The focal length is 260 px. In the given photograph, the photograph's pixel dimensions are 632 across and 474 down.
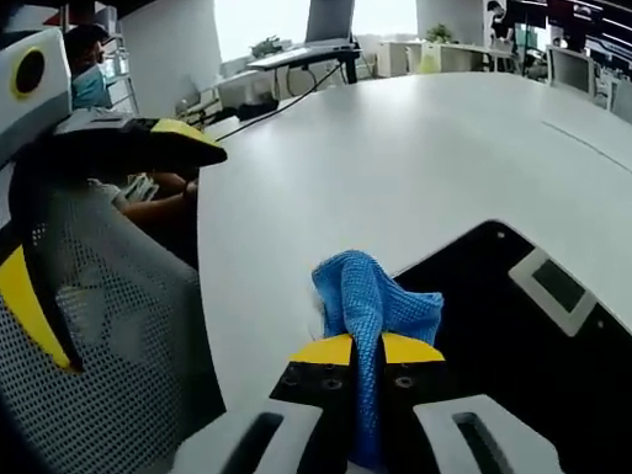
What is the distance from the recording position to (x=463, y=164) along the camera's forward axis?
0.792ft

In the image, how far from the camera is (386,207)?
8.39 inches

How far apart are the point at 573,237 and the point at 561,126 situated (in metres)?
0.364

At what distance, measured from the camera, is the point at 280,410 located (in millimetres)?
59

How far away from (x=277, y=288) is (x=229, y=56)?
4.231 metres

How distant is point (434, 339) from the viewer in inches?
4.66

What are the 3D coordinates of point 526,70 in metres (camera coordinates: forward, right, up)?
(2.282, 3.047, 2.472)

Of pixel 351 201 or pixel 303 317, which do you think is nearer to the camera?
pixel 303 317

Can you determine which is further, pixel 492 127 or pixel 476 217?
pixel 492 127

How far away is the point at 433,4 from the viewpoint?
3227 millimetres

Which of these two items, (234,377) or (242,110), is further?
(242,110)

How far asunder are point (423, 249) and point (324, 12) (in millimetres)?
904

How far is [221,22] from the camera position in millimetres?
2721

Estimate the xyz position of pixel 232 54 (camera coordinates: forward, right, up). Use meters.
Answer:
(3.092, -1.394, 2.701)

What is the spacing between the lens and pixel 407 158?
268 mm

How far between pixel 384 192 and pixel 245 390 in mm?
194

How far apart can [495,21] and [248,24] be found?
160.51 inches

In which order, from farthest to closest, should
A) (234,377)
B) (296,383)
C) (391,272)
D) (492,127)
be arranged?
1. (492,127)
2. (391,272)
3. (234,377)
4. (296,383)

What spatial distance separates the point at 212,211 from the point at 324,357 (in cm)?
22.3

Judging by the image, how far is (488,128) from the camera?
0.998 ft

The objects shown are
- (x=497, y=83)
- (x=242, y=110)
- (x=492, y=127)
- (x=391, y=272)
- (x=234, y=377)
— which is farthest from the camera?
(x=497, y=83)

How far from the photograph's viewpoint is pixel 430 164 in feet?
0.824

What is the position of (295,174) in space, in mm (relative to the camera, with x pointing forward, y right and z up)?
(284, -24, 70)
